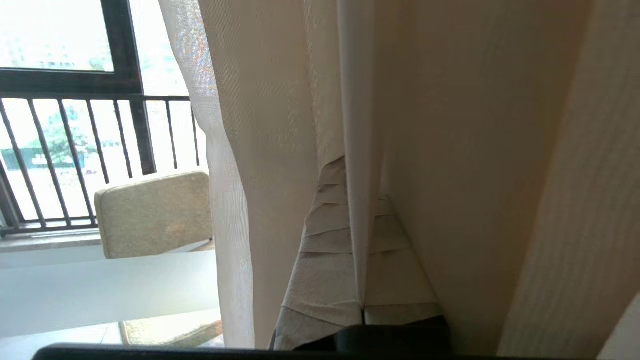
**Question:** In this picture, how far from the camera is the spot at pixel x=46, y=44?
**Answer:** Roughly 1464 mm

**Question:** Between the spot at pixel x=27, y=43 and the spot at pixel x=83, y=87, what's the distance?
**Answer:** Roughly 269 mm

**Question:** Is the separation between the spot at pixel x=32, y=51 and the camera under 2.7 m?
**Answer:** Yes

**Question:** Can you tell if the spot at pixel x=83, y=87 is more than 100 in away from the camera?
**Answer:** No

